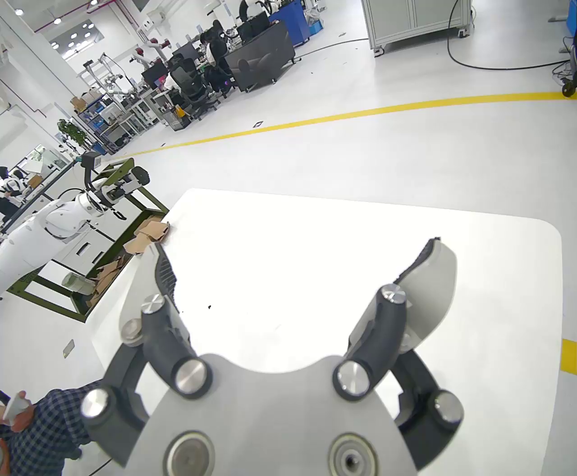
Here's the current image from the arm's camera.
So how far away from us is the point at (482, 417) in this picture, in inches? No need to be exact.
approx. 8in
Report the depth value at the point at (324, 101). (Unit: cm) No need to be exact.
approx. 229cm
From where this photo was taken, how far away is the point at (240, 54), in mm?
approx. 2968mm
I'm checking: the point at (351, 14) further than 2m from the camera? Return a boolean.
true
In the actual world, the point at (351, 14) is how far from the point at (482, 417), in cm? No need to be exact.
approx. 606cm
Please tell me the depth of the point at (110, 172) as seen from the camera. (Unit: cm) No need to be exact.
approx. 95cm
